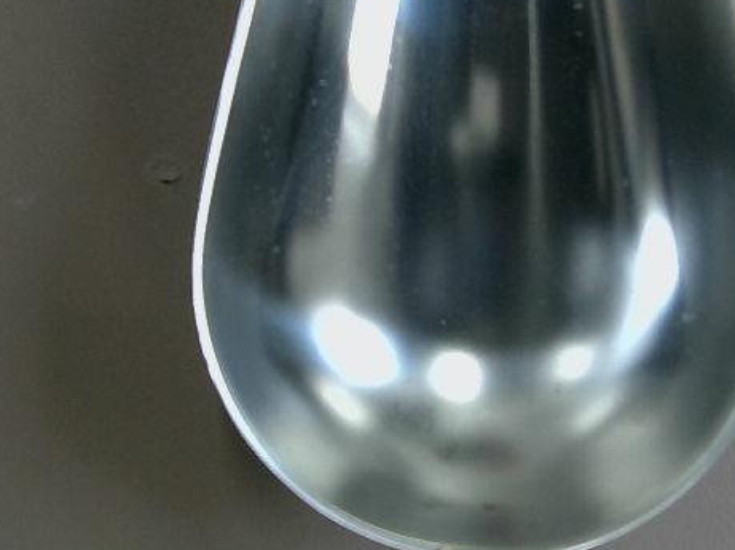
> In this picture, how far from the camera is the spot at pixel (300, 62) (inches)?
That's 6.1 inches.
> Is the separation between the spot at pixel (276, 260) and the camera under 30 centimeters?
Yes
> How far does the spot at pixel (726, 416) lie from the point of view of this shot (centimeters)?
Depth: 14.0 centimeters.
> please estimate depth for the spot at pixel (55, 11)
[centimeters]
It's 16.2 centimeters away.
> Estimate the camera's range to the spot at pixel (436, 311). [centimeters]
Depth: 15.8 centimeters.
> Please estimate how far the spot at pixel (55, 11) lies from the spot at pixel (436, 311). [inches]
About 4.2 inches.
